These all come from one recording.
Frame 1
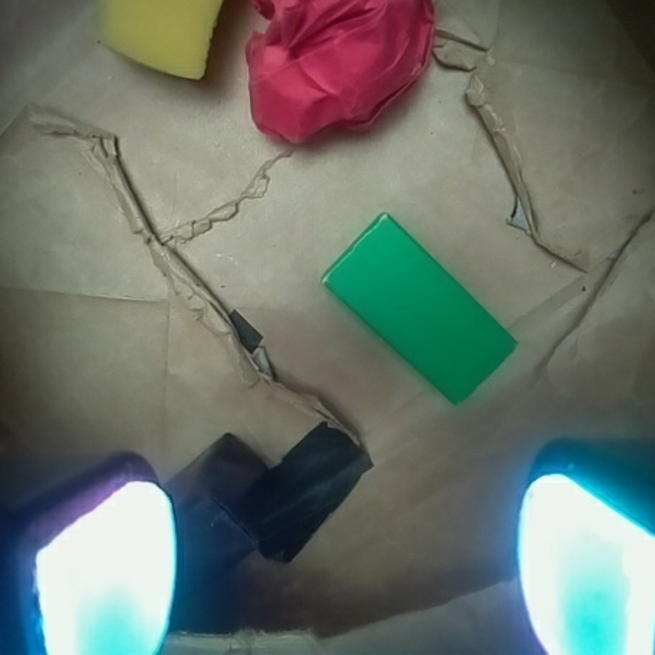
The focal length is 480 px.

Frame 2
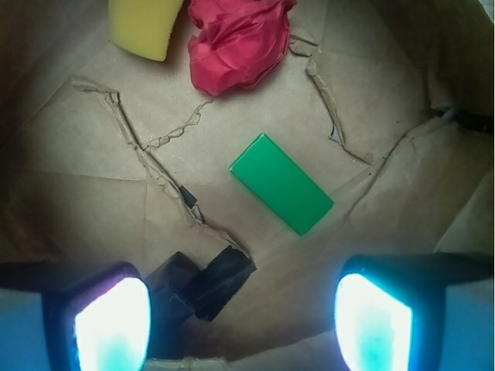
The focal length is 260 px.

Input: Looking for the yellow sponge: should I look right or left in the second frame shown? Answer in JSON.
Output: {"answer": "left"}
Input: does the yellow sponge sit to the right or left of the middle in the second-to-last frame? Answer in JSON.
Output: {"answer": "left"}
